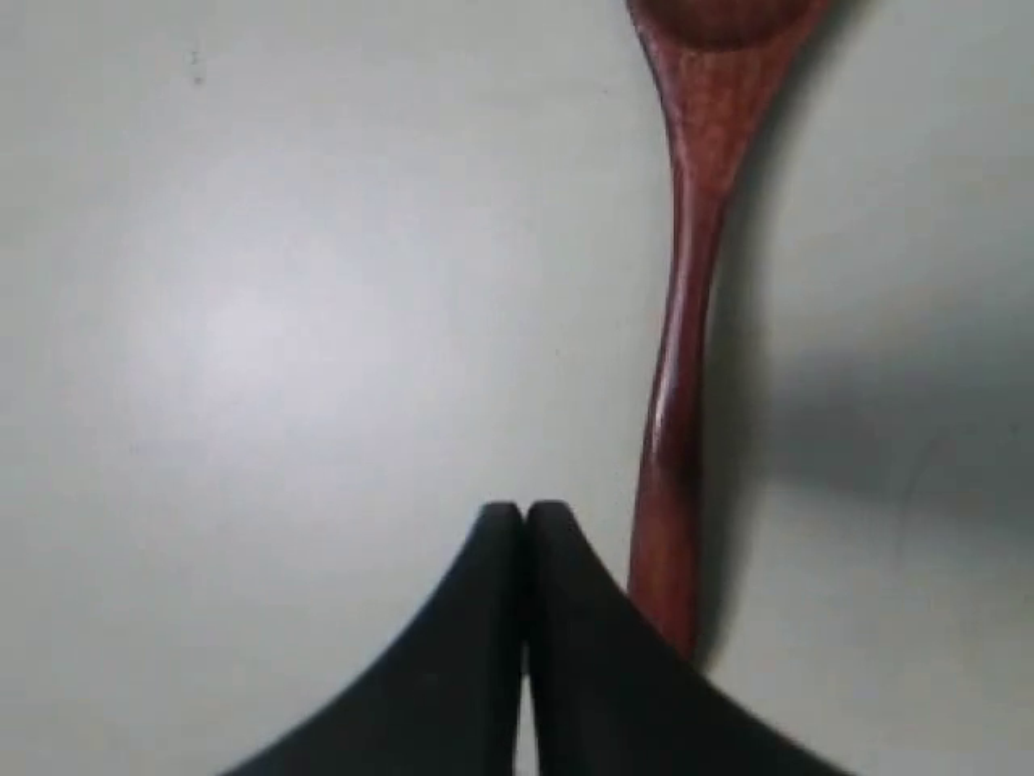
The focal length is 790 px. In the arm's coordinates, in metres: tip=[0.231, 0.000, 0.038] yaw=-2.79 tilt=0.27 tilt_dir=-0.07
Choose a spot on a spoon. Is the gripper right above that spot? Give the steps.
Spoon: pixel (719, 55)
Going straight down, the gripper lands at: (578, 449)
Error right in the image ≈ 0.023 m
Error up in the image ≈ 0.075 m
Image right, in the arm's axes = (cos(yaw), sin(yaw)) = (cos(-2.79), sin(-2.79)) = (-0.939, -0.344)
Image up, in the arm's axes = (-sin(yaw), cos(yaw)) = (0.344, -0.939)
Move = error right × image right + error up × image up = 0.023 × (-0.939, -0.344) + 0.075 × (0.344, -0.939) = (0.004, -0.078) m
New position = tip + move = (0.231, 0.000) + (0.004, -0.078) = (0.235, -0.078) m
Length of the move = √(0.004² + (-0.078)²) = 0.078 m
Lined up (within 0.02 m)? 0.078 ≥ 0.02, so no
